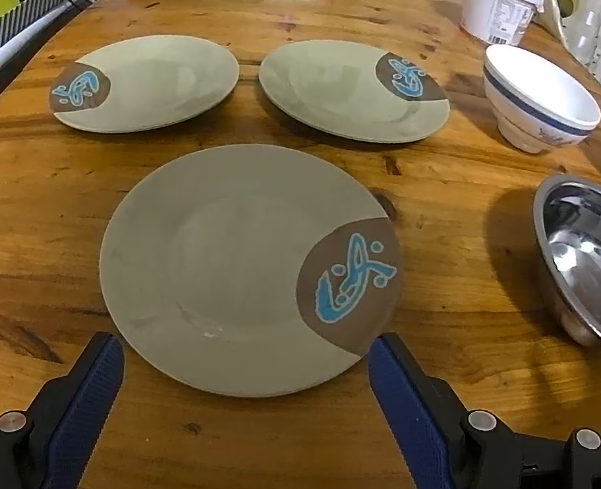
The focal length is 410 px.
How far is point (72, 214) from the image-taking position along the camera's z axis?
0.687ft

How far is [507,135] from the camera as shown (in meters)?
0.298

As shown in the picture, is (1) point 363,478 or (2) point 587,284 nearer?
(1) point 363,478

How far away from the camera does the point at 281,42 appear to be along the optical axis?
0.363 m

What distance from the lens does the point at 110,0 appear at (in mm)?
433

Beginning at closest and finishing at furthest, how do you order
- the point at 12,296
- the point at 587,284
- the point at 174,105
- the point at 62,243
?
the point at 12,296
the point at 62,243
the point at 587,284
the point at 174,105

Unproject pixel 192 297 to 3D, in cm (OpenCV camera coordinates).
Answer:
(-5.0, 2.5, 18.4)

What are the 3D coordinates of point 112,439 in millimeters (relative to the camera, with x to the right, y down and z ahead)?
(-76, 83, 143)

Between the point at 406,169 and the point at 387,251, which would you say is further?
the point at 406,169

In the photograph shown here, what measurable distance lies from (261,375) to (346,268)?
0.232ft

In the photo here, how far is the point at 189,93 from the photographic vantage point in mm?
278

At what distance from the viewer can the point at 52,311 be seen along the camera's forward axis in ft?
0.565

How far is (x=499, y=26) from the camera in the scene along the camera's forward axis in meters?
0.420

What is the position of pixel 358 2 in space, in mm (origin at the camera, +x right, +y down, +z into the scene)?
(89, -323, 476)

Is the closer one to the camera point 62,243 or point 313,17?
point 62,243

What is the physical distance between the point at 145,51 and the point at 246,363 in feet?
0.925

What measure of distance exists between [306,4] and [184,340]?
1.453ft

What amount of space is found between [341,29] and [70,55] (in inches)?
11.41

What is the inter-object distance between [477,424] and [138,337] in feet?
0.451

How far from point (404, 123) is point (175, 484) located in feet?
0.866

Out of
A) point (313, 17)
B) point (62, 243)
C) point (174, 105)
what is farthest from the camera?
point (313, 17)

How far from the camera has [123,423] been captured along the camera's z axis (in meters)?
0.148

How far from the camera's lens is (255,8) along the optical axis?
0.421 metres
